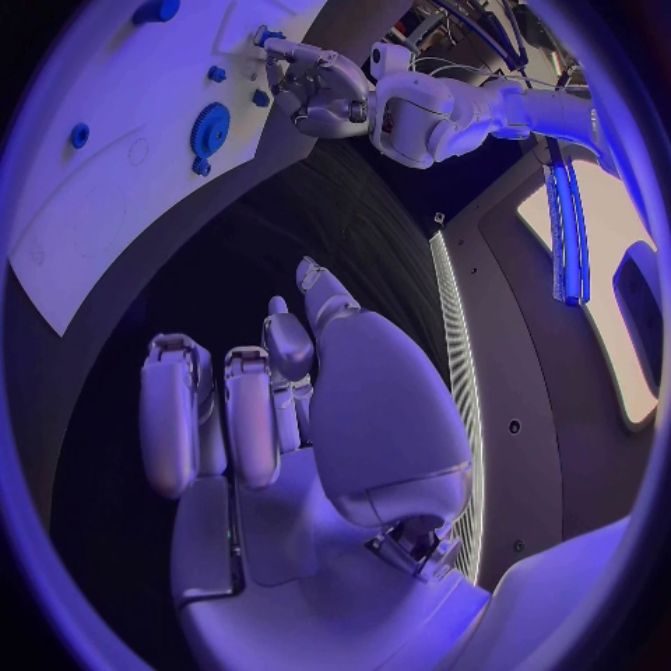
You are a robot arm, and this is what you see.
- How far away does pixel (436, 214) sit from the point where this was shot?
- 2.50 metres
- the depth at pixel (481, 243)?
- 1.76 metres
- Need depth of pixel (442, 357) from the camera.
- 1.37 metres
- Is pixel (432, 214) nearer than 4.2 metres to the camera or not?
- yes
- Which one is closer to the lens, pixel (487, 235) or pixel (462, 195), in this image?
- pixel (487, 235)
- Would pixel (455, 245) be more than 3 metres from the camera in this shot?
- no
